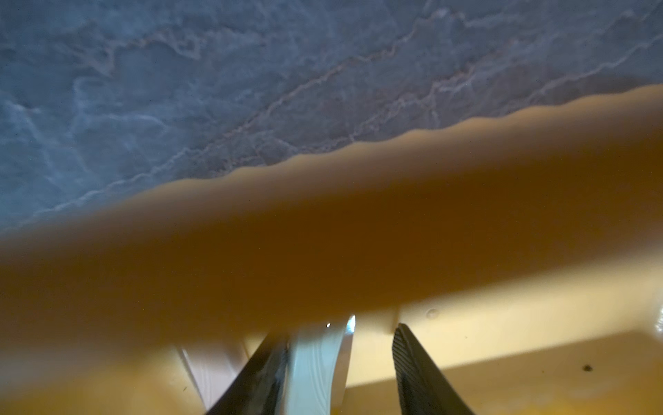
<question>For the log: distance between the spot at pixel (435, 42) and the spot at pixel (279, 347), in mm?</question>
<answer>~101 millimeters</answer>
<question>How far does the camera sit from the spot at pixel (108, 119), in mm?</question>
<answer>~62 millimeters</answer>
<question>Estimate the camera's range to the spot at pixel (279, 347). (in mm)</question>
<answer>~83 millimeters</answer>
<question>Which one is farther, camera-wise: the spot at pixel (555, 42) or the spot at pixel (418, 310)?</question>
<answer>the spot at pixel (418, 310)</answer>
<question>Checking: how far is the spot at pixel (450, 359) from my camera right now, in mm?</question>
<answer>~104 millimeters</answer>
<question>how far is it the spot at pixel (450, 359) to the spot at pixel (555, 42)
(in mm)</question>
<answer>~115 millimeters</answer>
